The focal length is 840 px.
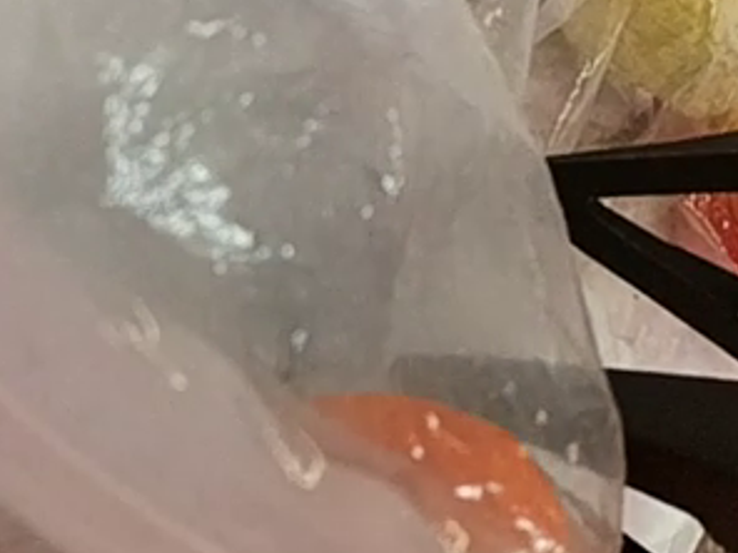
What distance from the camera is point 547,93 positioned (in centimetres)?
24.5

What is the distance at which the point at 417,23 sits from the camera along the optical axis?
0.211 meters

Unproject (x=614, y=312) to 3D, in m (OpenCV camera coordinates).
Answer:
(0.075, 0.010, 0.250)

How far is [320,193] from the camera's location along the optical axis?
18.1 cm

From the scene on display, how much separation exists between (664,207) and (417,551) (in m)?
0.171

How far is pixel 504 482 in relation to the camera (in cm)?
8.7

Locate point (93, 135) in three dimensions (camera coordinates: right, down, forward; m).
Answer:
(-0.051, -0.027, 0.150)

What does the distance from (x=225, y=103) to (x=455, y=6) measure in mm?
84

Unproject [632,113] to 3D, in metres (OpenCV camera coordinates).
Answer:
(0.090, -0.056, 0.275)

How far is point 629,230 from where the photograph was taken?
19.3 cm

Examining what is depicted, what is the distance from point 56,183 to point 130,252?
1.9 centimetres

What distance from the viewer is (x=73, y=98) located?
5.83 inches

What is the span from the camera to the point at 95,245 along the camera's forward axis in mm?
147

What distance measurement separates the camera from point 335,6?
0.639ft

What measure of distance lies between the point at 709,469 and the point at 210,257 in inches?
4.02

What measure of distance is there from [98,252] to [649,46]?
166 mm

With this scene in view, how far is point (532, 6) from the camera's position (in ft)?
0.776
